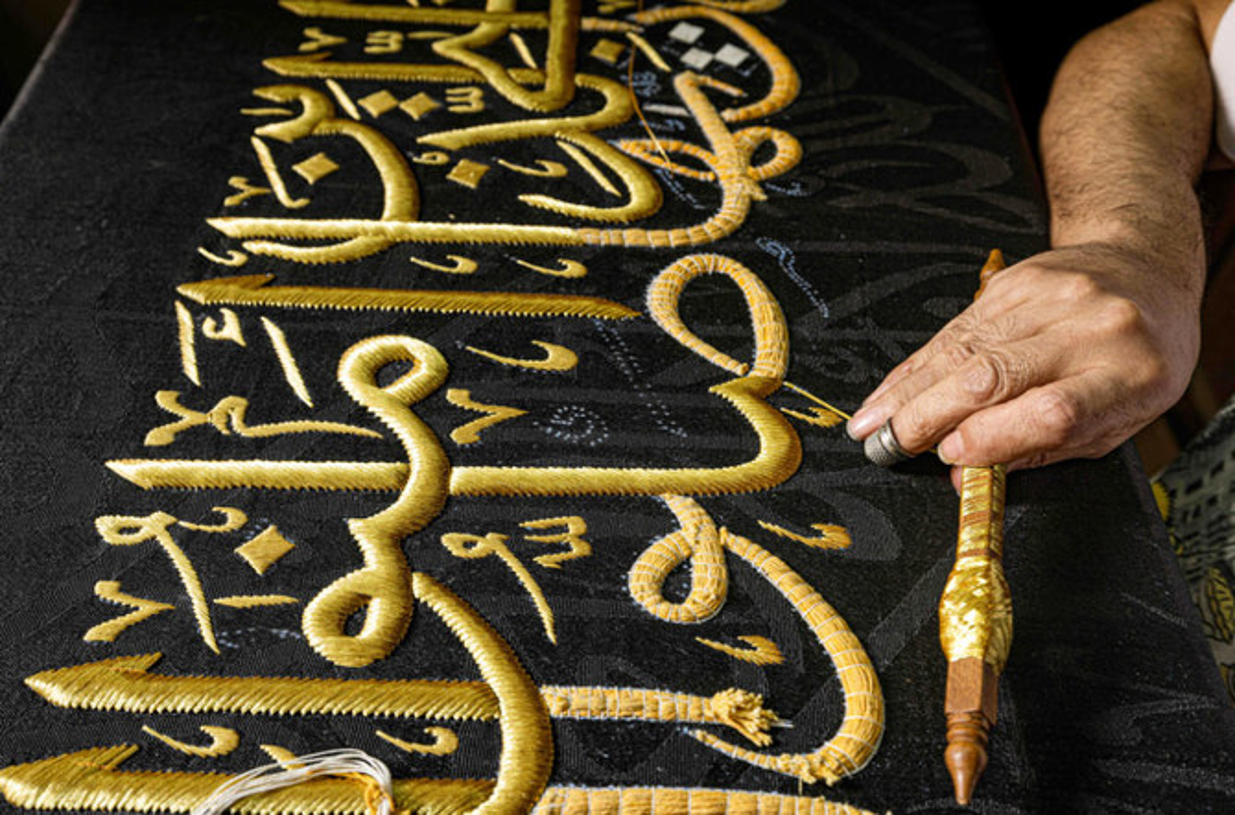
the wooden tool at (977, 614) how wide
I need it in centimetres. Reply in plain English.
Close to 2.8 centimetres.
